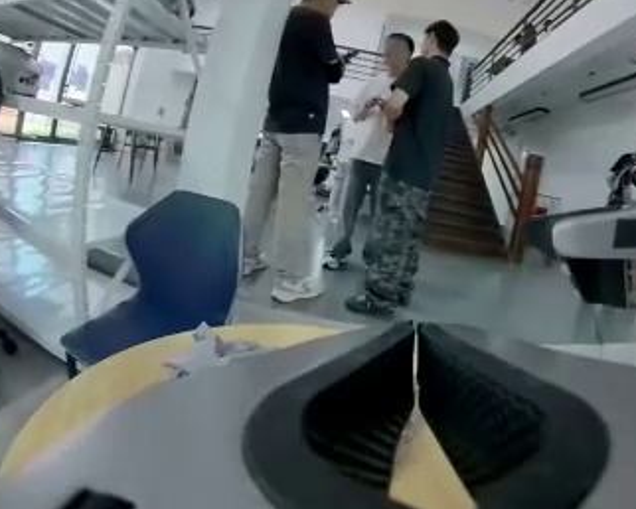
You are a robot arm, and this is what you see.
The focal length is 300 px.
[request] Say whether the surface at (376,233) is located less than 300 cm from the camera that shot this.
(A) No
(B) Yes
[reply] B
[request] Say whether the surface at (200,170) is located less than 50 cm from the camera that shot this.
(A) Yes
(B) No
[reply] B
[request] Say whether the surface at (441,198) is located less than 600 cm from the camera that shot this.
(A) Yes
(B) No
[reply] A
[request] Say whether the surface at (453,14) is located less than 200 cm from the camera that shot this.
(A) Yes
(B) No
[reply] B
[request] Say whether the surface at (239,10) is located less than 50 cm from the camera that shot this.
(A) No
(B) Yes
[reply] A
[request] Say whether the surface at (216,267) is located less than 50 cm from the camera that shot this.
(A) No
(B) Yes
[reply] A
